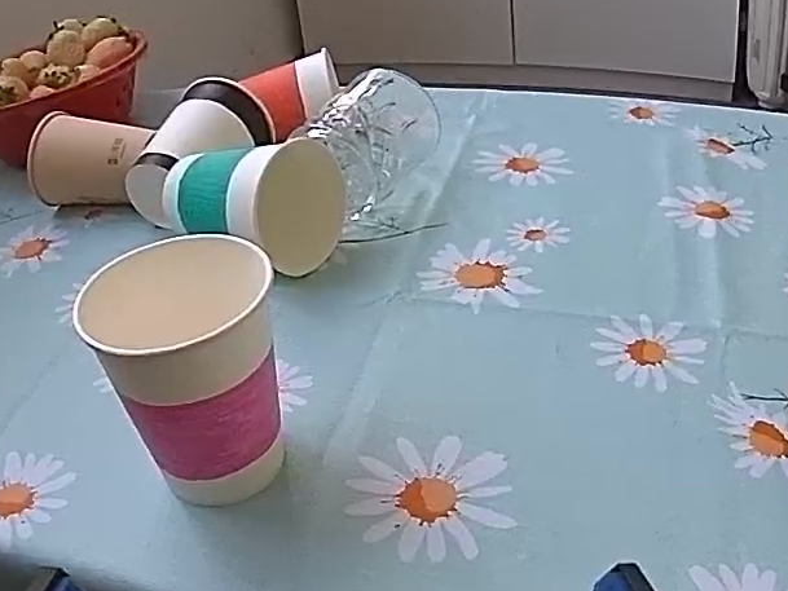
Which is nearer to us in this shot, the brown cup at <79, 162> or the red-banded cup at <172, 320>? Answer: red-banded cup
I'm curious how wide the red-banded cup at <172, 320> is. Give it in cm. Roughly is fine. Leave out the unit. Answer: 6
